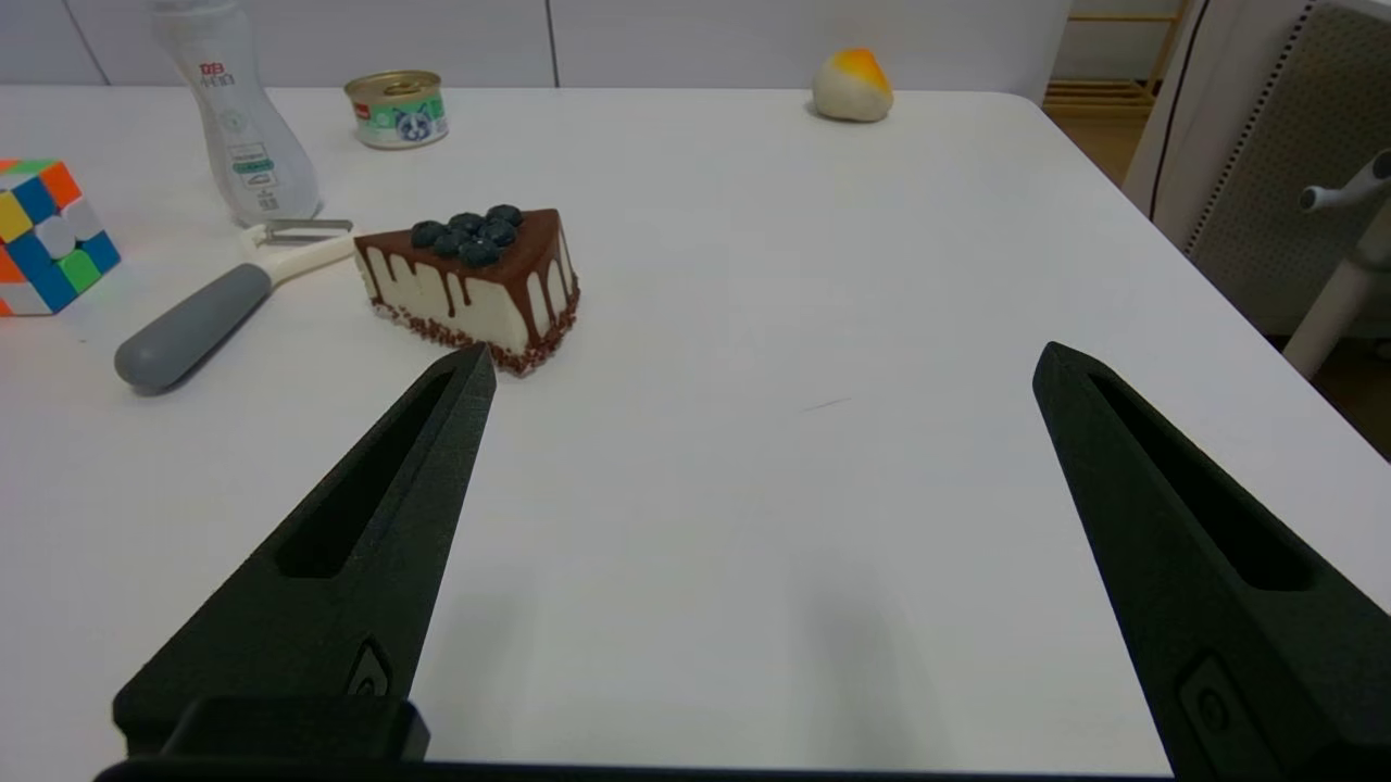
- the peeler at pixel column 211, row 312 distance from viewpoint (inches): 13
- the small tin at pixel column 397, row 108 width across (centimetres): 7
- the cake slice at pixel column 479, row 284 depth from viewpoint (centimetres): 29
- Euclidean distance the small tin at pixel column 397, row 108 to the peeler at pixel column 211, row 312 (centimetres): 25
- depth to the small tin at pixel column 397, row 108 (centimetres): 52
